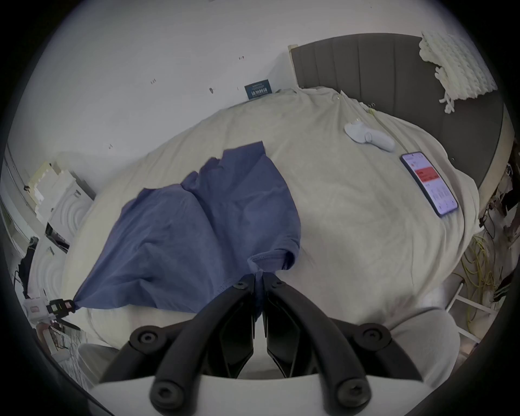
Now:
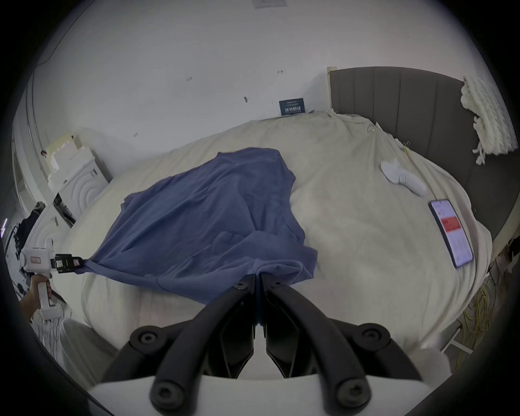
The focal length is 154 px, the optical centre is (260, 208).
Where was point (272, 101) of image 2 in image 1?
[238, 88]
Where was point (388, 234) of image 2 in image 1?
[358, 190]
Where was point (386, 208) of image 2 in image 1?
[353, 167]
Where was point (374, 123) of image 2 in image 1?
[339, 92]
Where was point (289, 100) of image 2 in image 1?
[254, 83]
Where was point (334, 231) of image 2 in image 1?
[301, 195]
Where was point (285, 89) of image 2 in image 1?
[249, 74]
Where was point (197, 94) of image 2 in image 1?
[162, 95]
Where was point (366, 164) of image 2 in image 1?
[330, 129]
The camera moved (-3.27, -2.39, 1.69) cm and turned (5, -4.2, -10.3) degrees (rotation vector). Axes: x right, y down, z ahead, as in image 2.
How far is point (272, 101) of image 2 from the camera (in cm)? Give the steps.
In image 1: (238, 88)
Lens distortion: too large to triangulate
Estimated depth: about 90.4 cm
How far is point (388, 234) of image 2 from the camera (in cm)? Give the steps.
In image 1: (358, 190)
Lens distortion: too large to triangulate
Estimated depth: about 19.9 cm
